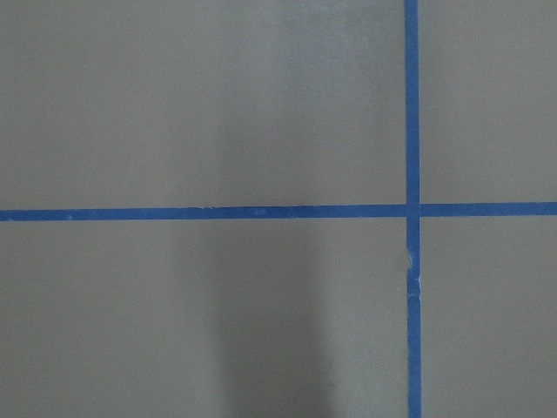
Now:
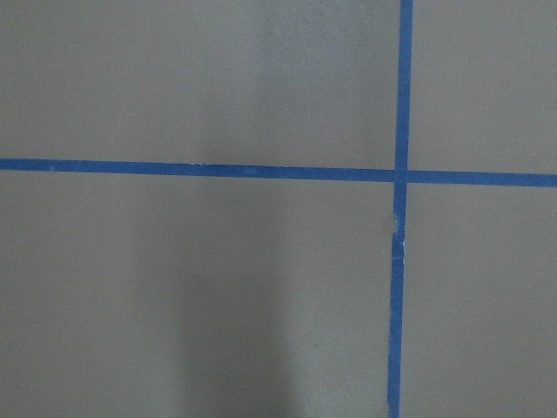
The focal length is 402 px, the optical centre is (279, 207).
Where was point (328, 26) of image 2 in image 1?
[331, 61]
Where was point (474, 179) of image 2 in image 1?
[491, 211]
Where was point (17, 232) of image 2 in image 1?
[41, 279]
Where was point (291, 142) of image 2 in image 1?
[299, 181]
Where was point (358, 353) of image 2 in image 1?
[377, 392]
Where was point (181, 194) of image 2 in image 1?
[193, 238]
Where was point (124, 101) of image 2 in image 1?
[134, 148]
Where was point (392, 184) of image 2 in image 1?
[404, 219]
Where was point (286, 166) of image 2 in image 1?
[295, 206]
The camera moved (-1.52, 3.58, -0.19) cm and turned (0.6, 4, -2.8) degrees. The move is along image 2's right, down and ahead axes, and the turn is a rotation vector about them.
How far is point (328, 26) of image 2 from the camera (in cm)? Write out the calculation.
Match in image 1: (331, 61)
Lens distortion: small
Corrected for the turn = (331, 61) rotated by (-0.6, -4, 2.8) degrees = (309, 69)
Disparity in y = 69 - 26 = 43 px
Pixels from centre = 69 - 207 = -138 px
Depth = (focal length * move down - pixels from centre * move ahead) / disparity = (402 * 3.58 - (-138) * (-0.19)) / 43 = (1439.16 - 26.22) / 43 = 1412.94 / 43 = 32.9 cm
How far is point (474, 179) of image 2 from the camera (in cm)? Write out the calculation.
Match in image 1: (491, 211)
Lens distortion: small
Corrected for the turn = (491, 211) rotated by (-0.6, -4, 2.8) degrees = (456, 224)
Disparity in y = 224 - 179 = 45 px
Pixels from centre = 224 - 207 = 17 px
Depth = (focal length * move down - pixels from centre * move ahead) / disparity = (402 * 3.58 - 17 * (-0.19)) / 45 = (1439.16 - (-3.23)) / 45 = 1442.39 / 45 = 32.1 cm
